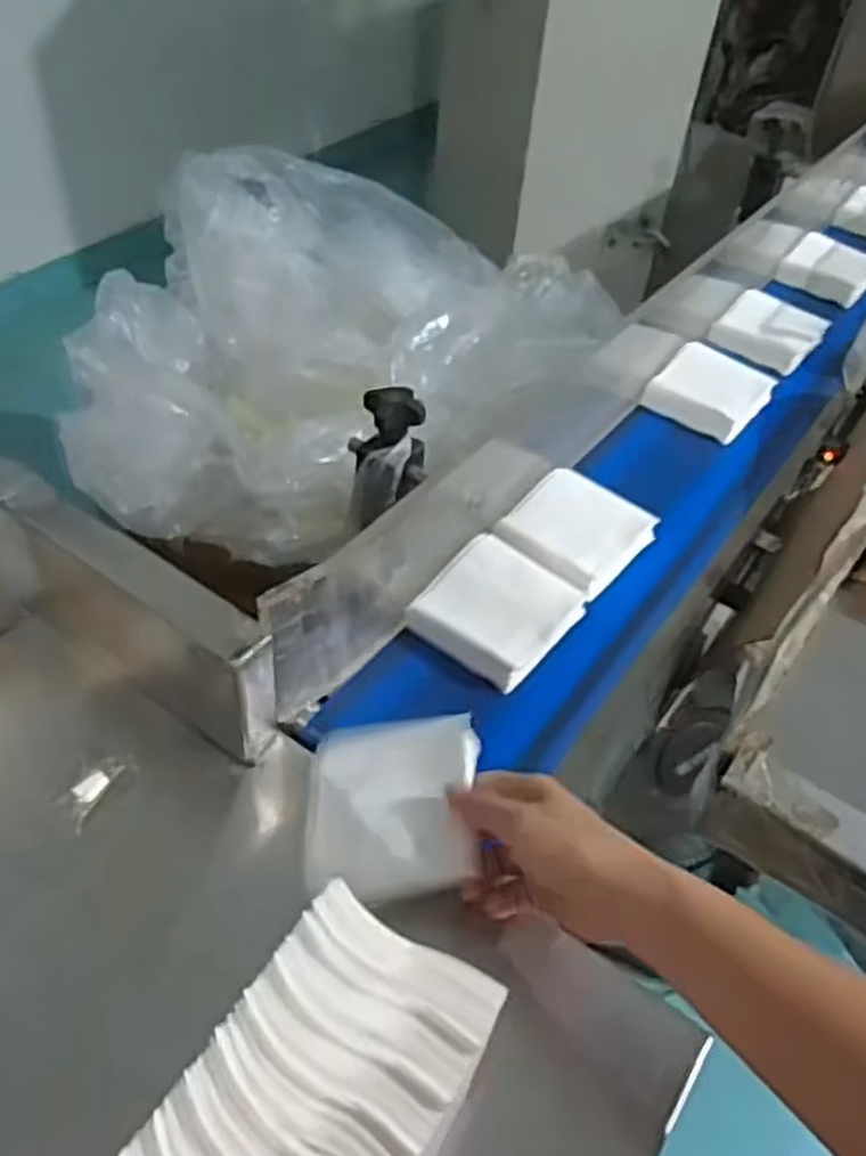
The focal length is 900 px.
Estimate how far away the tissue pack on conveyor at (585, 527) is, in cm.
70.1
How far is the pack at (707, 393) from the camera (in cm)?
85.9
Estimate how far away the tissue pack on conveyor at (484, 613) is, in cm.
64.2
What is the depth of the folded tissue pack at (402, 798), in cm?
50.7
